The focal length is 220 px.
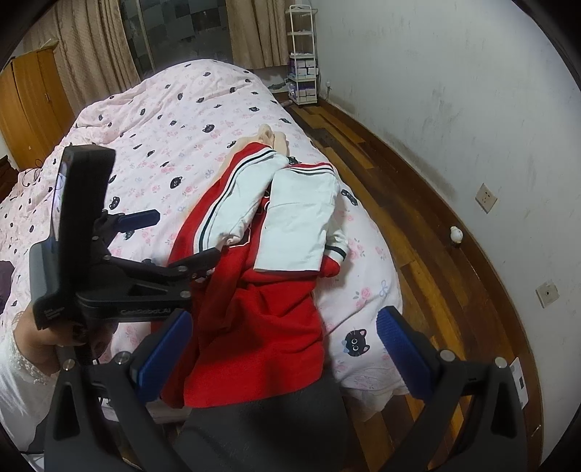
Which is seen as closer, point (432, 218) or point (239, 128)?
point (239, 128)

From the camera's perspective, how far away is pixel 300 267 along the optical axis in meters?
0.208

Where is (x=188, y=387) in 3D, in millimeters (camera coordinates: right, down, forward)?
(-97, 140, 177)

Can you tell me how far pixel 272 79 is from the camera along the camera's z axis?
67.72 inches

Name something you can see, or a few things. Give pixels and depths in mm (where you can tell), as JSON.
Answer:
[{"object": "scuffed white wall", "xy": [454, 90]}, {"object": "wooden floor", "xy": [418, 232], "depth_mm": 865}]

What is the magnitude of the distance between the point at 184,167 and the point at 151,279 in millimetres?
359

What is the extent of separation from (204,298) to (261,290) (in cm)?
6.4

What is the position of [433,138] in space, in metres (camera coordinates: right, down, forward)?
(0.649, -0.478, 0.749)

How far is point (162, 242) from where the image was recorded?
0.293m

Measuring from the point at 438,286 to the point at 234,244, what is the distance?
0.816m

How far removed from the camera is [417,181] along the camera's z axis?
96.1 centimetres

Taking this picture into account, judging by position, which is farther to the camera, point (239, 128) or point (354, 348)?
point (239, 128)

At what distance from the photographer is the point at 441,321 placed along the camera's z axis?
64.0 cm

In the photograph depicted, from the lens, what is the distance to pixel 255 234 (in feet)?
0.840

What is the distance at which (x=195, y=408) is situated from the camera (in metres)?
0.172

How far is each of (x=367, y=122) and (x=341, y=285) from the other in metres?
1.325

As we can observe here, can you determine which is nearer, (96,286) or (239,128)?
(96,286)

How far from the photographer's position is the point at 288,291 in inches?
8.89
